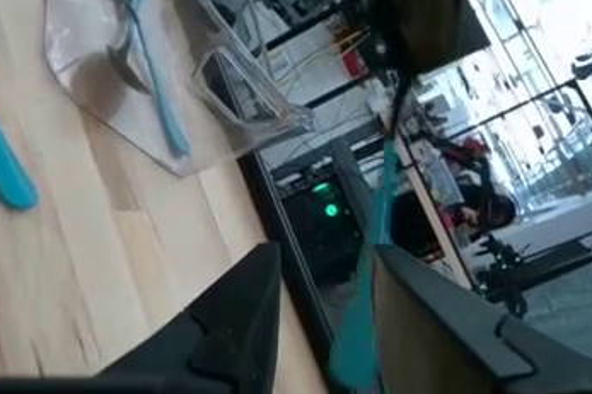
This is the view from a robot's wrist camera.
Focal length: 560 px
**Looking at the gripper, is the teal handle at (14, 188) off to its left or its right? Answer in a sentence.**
I'd say left.

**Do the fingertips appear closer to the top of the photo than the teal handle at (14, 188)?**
No.

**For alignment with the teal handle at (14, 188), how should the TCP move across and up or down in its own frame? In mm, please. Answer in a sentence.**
It's 131mm left and 40mm down in the gripper's frame.

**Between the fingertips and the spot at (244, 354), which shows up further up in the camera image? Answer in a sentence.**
In the camera image, the fingertips appear further up.

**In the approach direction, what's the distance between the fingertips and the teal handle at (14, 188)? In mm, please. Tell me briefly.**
139mm or so.

